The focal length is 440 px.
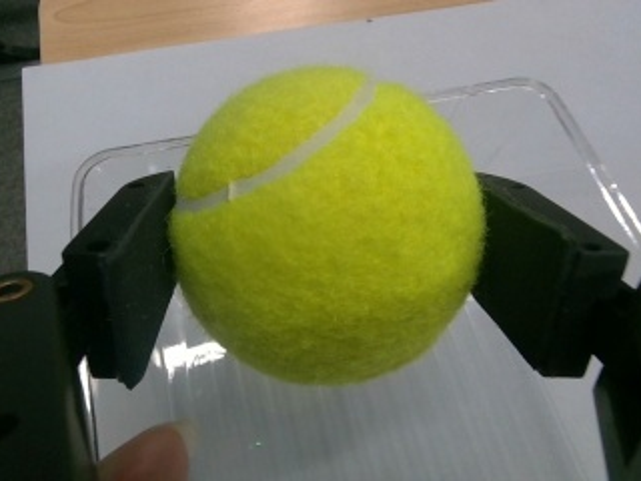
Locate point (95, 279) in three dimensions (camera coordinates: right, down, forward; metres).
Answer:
(-0.037, 0.006, 0.069)

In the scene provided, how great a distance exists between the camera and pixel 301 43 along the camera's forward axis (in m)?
0.25

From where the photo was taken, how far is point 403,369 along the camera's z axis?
18.3cm

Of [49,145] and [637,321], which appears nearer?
[637,321]

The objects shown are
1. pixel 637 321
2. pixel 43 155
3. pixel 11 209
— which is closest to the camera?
pixel 637 321

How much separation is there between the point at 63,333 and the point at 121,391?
119mm

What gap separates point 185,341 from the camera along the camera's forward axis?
0.18 m

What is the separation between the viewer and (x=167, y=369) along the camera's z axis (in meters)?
0.17

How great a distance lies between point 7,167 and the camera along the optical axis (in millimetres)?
957

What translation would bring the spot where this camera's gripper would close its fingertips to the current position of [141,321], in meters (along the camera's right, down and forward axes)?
(-0.032, 0.020, -0.028)

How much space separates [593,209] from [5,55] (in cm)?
132.0

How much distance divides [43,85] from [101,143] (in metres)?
0.05

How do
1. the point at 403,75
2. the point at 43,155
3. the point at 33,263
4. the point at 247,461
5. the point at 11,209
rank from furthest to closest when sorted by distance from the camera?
the point at 11,209, the point at 403,75, the point at 43,155, the point at 33,263, the point at 247,461

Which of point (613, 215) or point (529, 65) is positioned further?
point (529, 65)

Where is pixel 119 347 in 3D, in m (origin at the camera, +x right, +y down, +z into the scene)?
(-0.035, 0.019, 0.074)

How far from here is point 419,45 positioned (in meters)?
0.26

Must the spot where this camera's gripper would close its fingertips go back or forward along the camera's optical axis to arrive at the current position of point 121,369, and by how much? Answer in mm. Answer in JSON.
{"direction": "back", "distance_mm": 32}

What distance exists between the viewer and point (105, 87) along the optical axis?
226 millimetres

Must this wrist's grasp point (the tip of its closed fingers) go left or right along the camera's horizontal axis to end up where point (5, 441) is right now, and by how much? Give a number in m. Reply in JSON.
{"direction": "left", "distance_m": 0.032}

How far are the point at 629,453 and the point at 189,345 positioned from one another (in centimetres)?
14.9

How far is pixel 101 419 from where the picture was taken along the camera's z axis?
0.16 m

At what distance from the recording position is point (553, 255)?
8.1cm

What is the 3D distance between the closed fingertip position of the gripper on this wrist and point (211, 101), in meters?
0.15

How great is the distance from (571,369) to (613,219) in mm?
174

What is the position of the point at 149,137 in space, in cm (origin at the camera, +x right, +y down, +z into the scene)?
(-8.7, -5.3, 21.6)

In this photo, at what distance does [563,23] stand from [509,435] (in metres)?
0.25
